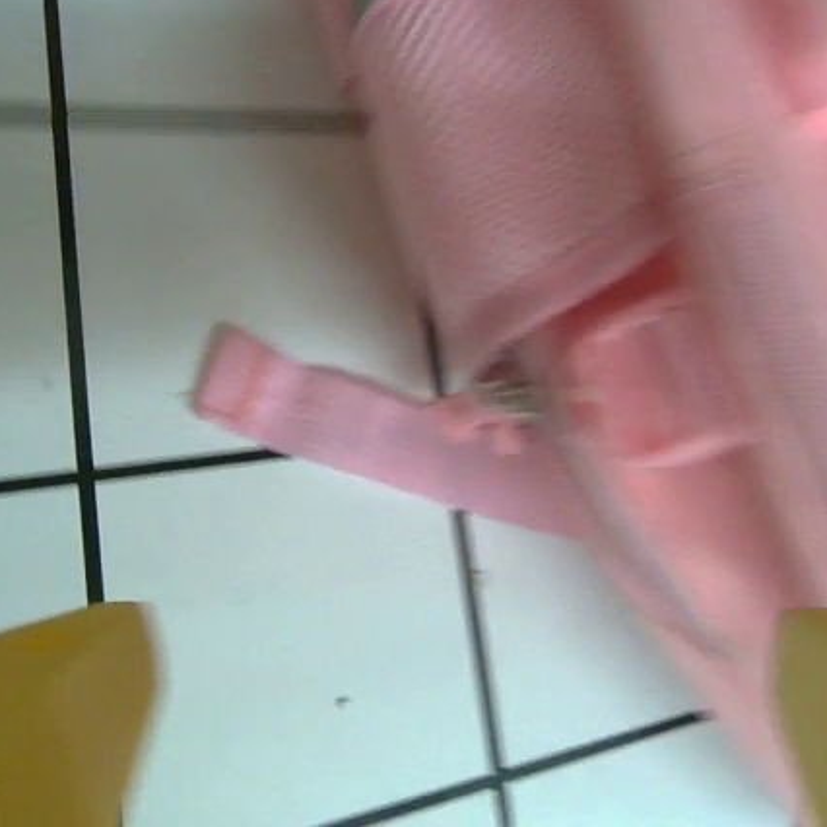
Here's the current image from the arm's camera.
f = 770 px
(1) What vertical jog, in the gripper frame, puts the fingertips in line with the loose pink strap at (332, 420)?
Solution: down: 0.041 m
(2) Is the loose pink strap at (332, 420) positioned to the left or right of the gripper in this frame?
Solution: left
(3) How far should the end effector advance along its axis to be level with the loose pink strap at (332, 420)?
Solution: 0.123 m
